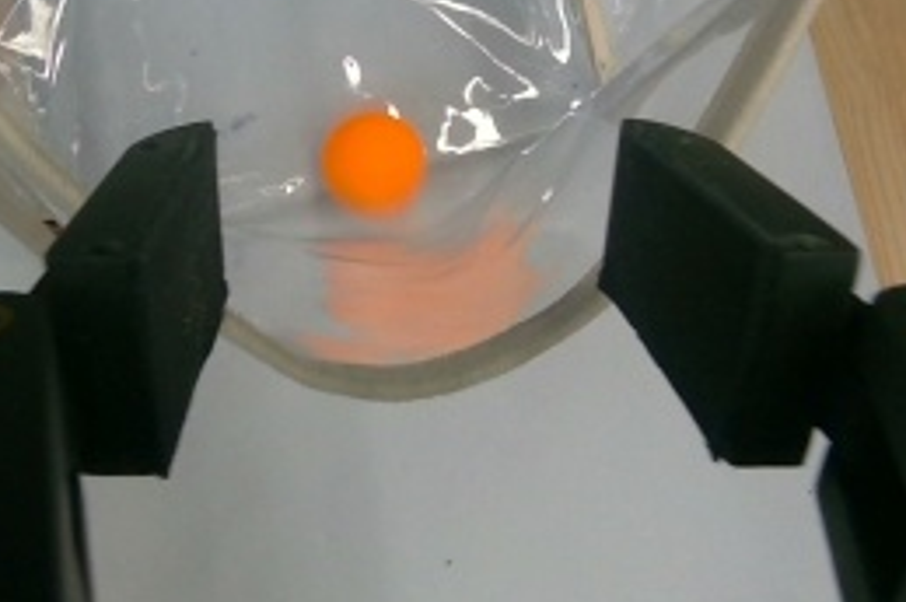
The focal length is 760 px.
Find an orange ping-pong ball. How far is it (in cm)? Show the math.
Pixel: (376, 148)
Endpoints: (323, 164), (425, 164)
Size in the image = 425 − 323 = 102 px
Real size ≈ 4.1 cm
Distance from the camera = focal length × real size / size in the image = 760 × 4.1 / 102 = 30.5 cm
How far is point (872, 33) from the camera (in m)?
0.343
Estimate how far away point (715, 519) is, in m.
0.313
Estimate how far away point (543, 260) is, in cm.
32.0
